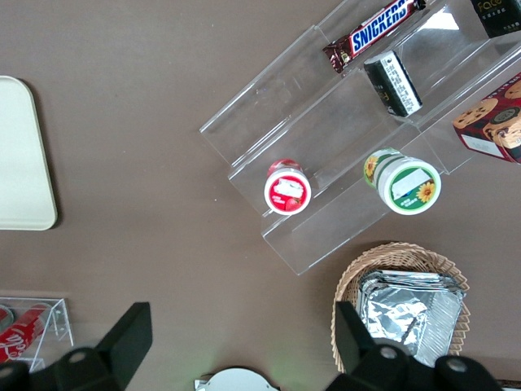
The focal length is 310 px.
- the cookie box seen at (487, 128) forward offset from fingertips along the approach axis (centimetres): 16.1
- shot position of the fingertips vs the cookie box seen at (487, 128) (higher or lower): lower
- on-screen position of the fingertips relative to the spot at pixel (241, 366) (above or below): above
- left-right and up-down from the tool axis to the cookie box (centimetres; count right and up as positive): 22.5, 9.9
